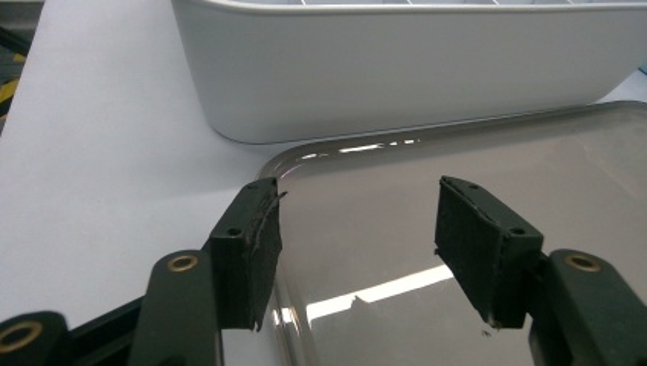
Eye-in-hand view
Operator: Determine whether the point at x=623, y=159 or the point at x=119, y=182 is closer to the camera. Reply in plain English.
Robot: Of the two, the point at x=623, y=159 and the point at x=119, y=182, the one nearest the camera is the point at x=119, y=182.
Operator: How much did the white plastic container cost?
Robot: Can't tell from the photo
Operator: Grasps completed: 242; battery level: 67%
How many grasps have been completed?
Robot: 242 grasps have been completed.
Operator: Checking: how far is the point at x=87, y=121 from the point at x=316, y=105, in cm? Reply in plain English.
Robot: The real-world distance between the point at x=87, y=121 and the point at x=316, y=105 is approximately 12.4 cm.
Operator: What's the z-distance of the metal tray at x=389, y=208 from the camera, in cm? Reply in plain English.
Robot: The z-distance from the camera to the metal tray at x=389, y=208 is 16.6 cm.
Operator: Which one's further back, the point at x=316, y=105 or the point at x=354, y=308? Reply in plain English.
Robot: Of the point at x=316, y=105 and the point at x=354, y=308, the one sitting further away is the point at x=316, y=105.
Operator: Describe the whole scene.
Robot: Two black gripper fingers reach in from the bottom of the view, held apart above a shiny, greyish tray. Behind the tray is a white container, and both rest on a white surface. Light reflects off the tray, and a bit of yellow and black shows at the left edge.
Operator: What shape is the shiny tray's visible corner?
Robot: Rounded
